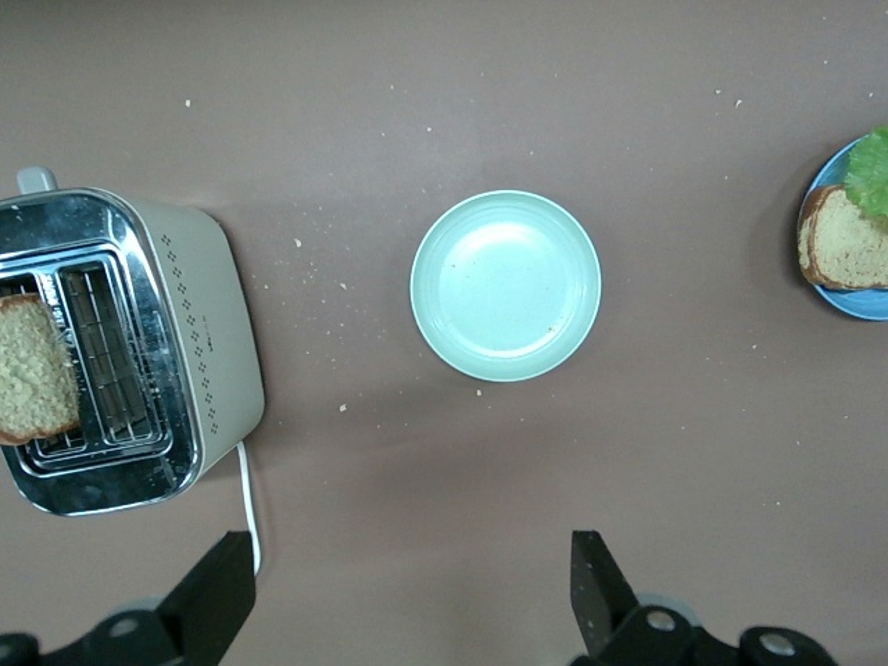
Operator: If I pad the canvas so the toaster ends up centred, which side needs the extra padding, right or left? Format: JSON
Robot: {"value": "left"}
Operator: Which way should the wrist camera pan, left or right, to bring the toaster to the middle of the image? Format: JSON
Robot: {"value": "left"}
